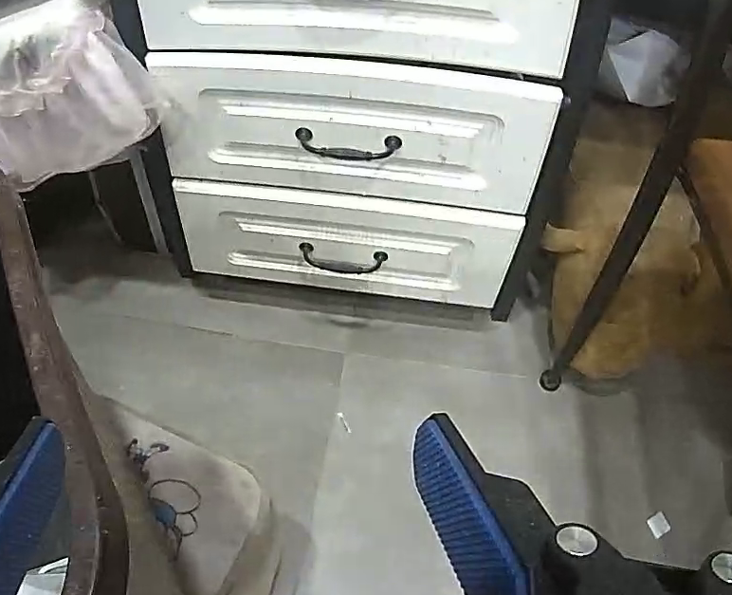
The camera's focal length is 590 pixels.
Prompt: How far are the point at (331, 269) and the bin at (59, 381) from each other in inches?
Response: 22.7 in

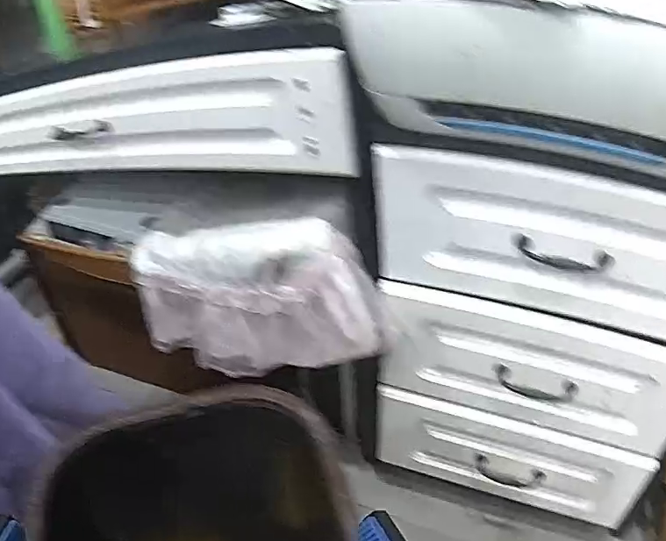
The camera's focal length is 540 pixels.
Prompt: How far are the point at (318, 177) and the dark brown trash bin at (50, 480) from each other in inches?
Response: 22.1 in

